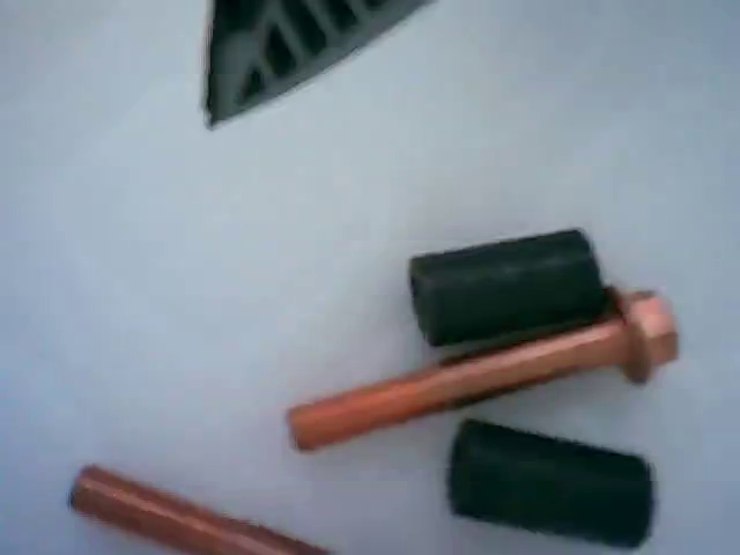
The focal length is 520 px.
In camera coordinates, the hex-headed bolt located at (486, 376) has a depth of 0.225 m.
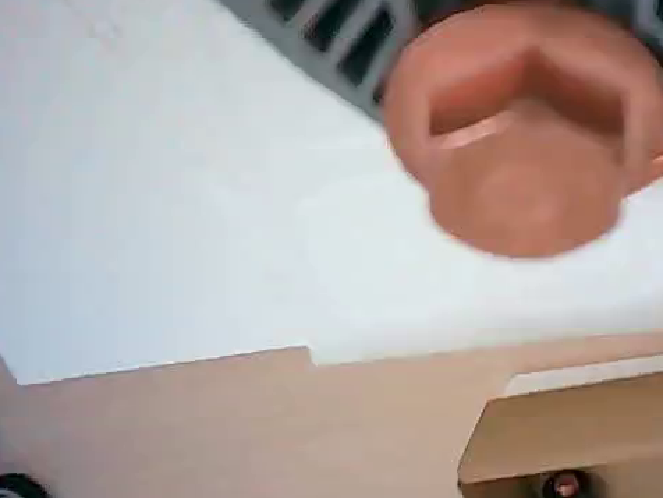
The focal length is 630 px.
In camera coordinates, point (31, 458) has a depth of 0.323 m.
